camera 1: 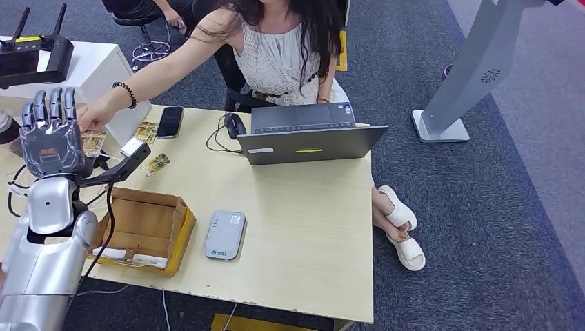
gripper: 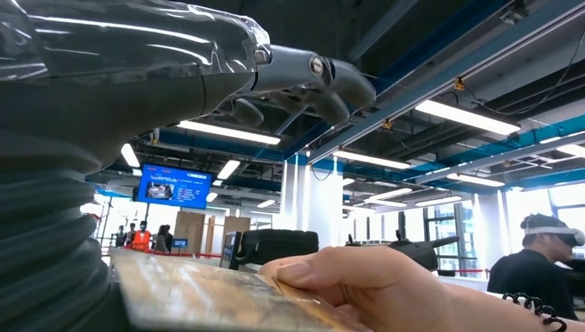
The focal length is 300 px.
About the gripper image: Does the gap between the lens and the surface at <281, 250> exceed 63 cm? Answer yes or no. yes
